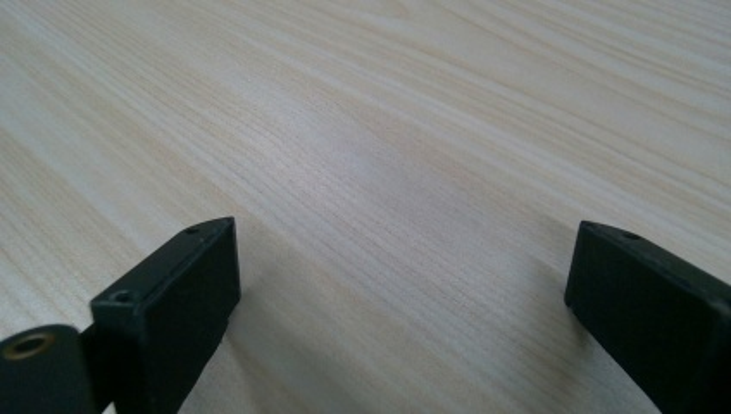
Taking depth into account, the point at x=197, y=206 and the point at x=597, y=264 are 11 cm apart.
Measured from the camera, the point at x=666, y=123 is 13 cm away.
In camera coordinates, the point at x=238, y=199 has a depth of 11 cm.
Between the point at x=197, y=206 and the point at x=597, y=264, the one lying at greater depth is the point at x=197, y=206.
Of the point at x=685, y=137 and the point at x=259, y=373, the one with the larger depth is the point at x=685, y=137.
